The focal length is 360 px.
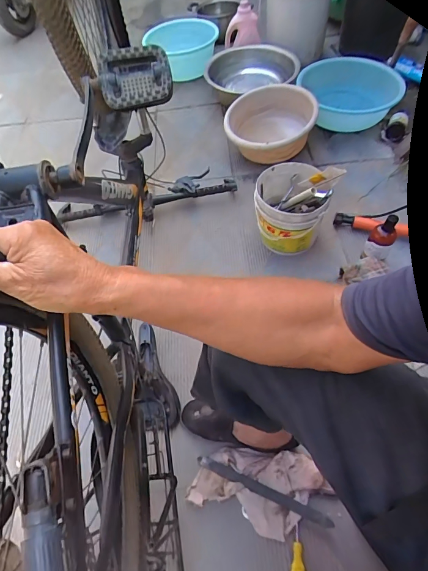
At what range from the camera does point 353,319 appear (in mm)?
326

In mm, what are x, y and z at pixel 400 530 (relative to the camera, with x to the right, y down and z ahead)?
(211, 277, 405)

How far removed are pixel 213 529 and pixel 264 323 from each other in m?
0.653

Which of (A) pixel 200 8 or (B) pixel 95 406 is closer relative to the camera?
(B) pixel 95 406

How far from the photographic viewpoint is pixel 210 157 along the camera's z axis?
1.249 m

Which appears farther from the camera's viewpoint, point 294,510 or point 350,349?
point 294,510

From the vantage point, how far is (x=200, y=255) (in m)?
1.080

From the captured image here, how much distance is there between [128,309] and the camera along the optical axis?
12.34 inches

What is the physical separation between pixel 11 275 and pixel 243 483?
0.659 meters

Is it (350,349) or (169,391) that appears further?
(169,391)

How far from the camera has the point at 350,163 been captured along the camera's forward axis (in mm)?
1263

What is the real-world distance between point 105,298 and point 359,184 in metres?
1.122

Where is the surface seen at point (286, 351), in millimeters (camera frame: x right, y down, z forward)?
(70, 64, 349)

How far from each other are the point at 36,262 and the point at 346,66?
160.5 centimetres

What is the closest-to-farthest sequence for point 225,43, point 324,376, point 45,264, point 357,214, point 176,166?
1. point 45,264
2. point 324,376
3. point 357,214
4. point 176,166
5. point 225,43

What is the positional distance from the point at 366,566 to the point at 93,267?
73.3cm

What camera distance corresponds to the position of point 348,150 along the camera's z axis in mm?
1296

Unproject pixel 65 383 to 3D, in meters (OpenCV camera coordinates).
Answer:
(-0.145, 0.095, 0.350)

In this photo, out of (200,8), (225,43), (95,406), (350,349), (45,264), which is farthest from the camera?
(200,8)

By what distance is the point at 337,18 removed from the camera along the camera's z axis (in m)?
1.570

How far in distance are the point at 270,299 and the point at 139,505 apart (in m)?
0.474

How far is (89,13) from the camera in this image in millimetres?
805

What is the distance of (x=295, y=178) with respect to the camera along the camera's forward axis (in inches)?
40.46
